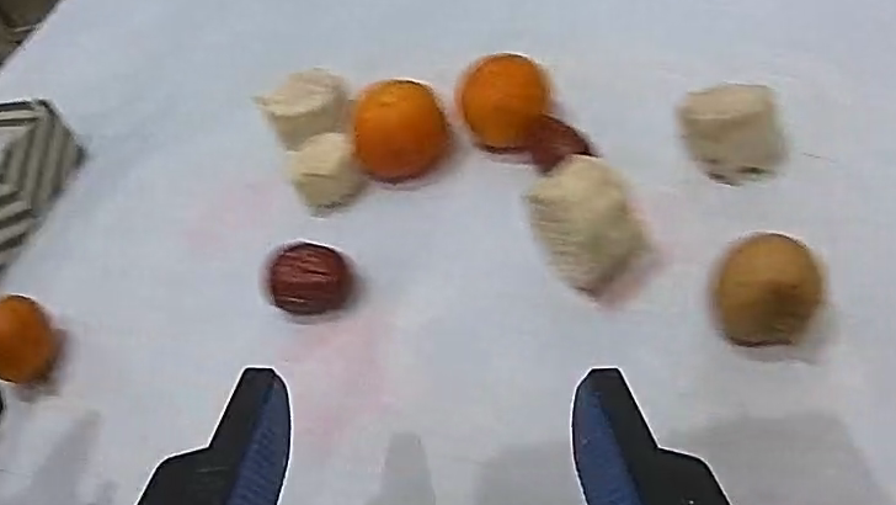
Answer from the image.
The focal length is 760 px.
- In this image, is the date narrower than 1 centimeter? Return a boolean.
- false
